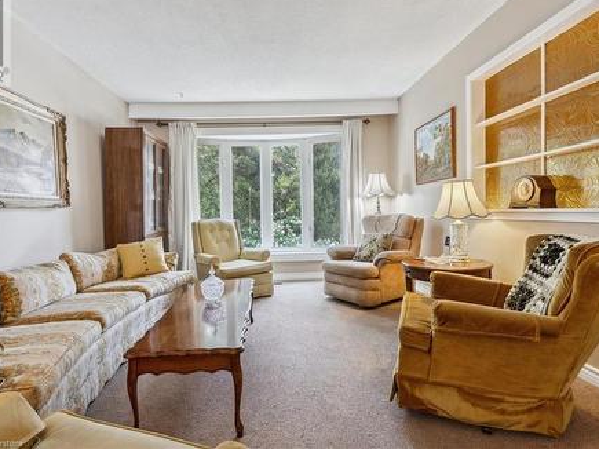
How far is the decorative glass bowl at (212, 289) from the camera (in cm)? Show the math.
Opposite edges: (212, 267), (212, 306)
Actual size ≈ 28.0 cm
Apparent size = 306 - 267 = 39 px
Focal length ≈ 370 px
Depth = focal length * actual size / apparent size = 370 * 28.0 / 39 = 265.6 cm
